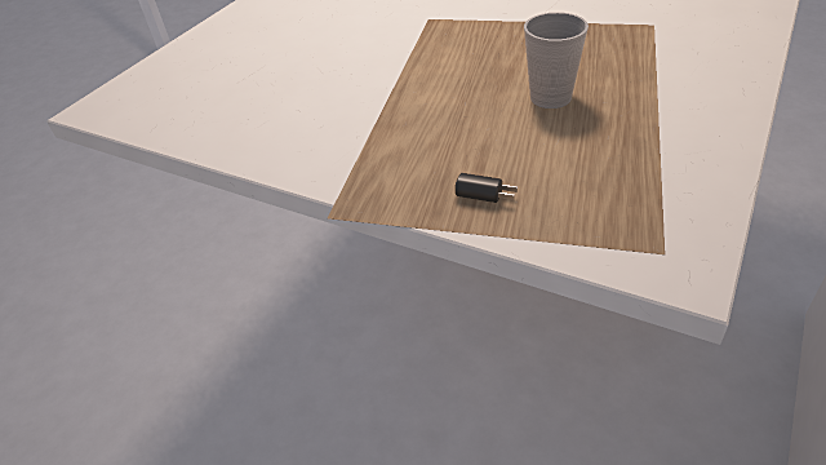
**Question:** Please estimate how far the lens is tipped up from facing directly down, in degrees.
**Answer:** About 47 degrees.

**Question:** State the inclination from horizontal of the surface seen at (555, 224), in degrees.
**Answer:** About 0 degrees.

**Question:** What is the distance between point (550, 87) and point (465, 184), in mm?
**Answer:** About 189 mm.

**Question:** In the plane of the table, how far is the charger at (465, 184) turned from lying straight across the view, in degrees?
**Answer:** About 20 degrees.

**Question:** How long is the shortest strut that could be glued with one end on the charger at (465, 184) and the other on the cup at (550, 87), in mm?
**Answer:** About 162 mm.

